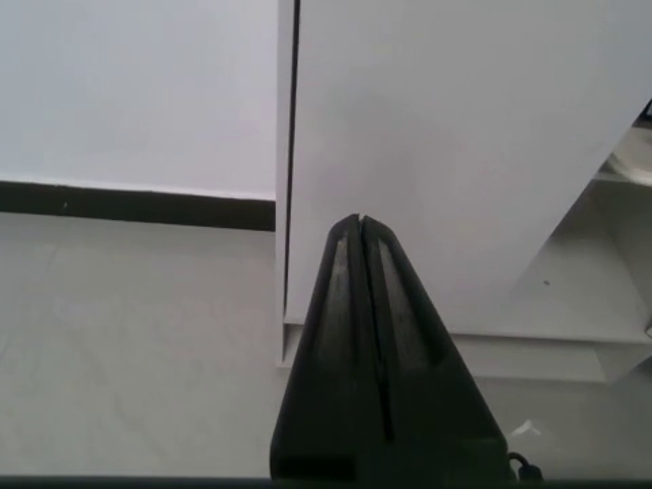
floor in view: Yes
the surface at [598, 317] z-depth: 45.7 centimetres
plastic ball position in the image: No plastic ball in view
